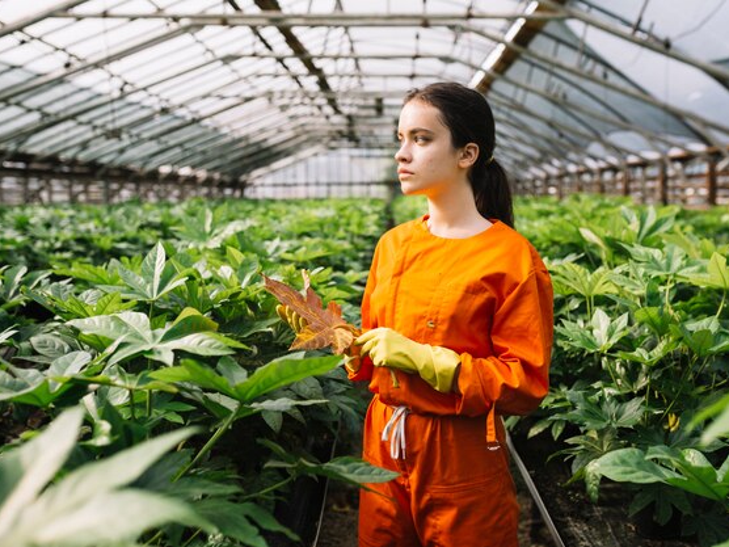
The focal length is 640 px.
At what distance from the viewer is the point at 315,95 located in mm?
17730

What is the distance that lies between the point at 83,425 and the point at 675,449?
1131 millimetres

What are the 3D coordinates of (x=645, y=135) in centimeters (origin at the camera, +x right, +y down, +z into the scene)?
(619, -303, 1389)

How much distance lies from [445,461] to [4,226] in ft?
15.4

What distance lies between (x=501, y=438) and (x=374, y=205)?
9.61 m

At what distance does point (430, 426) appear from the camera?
4.71 ft

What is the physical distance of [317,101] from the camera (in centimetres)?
2186

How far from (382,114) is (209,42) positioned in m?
9.93

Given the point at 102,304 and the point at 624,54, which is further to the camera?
the point at 624,54

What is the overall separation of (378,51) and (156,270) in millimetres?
14811

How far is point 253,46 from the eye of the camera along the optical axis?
13364mm

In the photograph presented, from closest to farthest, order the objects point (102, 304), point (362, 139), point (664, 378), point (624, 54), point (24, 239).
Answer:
1. point (102, 304)
2. point (664, 378)
3. point (24, 239)
4. point (624, 54)
5. point (362, 139)

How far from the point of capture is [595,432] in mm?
1684

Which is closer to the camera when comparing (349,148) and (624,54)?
(624,54)

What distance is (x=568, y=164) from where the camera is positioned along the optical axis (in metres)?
24.5

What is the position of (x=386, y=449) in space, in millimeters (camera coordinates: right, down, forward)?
(53, 425, 1544)

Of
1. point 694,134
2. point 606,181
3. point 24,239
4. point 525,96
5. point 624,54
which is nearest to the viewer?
point 24,239

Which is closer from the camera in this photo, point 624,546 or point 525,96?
point 624,546

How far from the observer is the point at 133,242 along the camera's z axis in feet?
13.9

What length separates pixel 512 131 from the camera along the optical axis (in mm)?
24232

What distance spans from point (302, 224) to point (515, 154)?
25.0 m

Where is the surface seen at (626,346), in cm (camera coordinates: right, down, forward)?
(72, 20, 173)

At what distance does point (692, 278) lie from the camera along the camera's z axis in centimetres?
175
